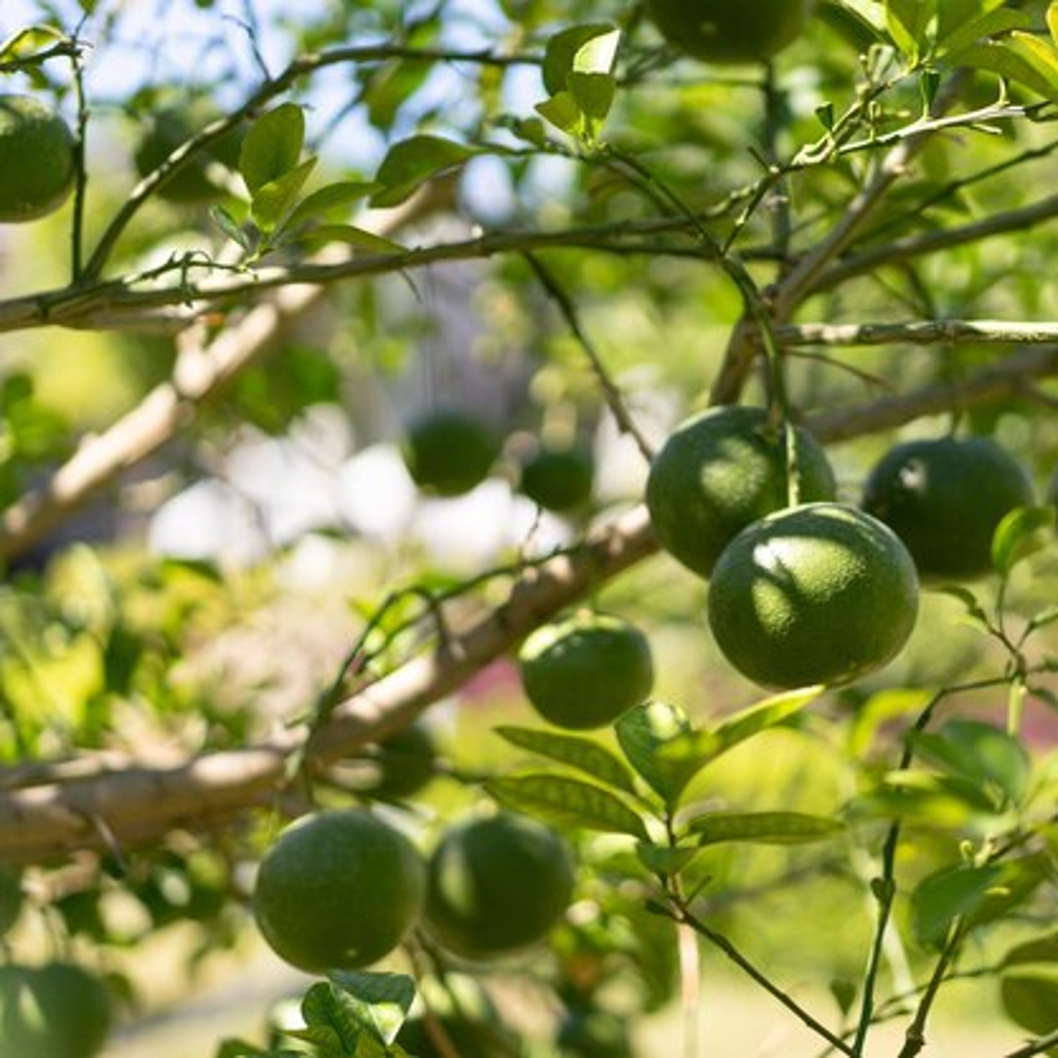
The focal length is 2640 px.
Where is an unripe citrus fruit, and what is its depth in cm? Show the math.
Pixel: (813, 597)
Edge pixels: (711, 620), (914, 572)
Size in pixels = √((914 - 711)² + (620 - 572)²) = 209 px
Physical size ≈ 6.4 cm
Distance from the camera = focal length · physical size / size in pixels = 2640 · 6.4 / 209 = 80.8 cm
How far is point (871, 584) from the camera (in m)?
0.806
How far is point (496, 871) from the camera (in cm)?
103.4
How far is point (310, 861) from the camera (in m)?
0.925
